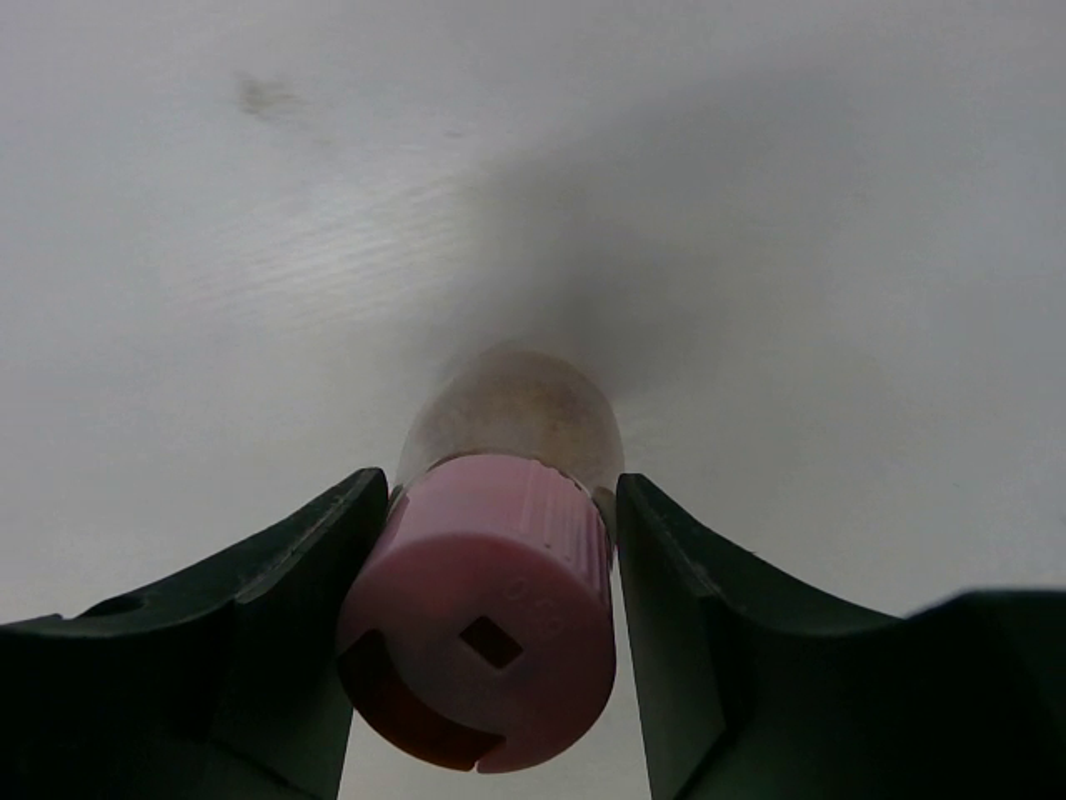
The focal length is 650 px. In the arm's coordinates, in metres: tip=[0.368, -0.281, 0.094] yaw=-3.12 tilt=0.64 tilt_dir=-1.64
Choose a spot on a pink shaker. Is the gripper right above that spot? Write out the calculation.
Pink shaker: at (475, 632)
Going straight down, the gripper lands at: (500, 485)
Gap right in the image ≈ -0.005 m
Gap up in the image ≈ -0.006 m
Image right, in the arm's axes = (cos(yaw), sin(yaw)) = (cos(-3.12), sin(-3.12)) = (-1.000, -0.022)
Image up, in the arm's axes = (-sin(yaw), cos(yaw)) = (0.022, -1.000)
Move = gap right * image right + gap up * image up = -0.005 * (-1.000, -0.022) + (-0.006) * (0.022, -1.000) = (0.005, 0.006) m
Target = tip + move = (0.368, -0.281) + (0.005, 0.006) = (0.373, -0.275) m
Length of the move = sqrt(0.005^2 + 0.006^2) = 0.008 m
Lined up (within 0.02 m)? 0.008 < 0.02, so yes
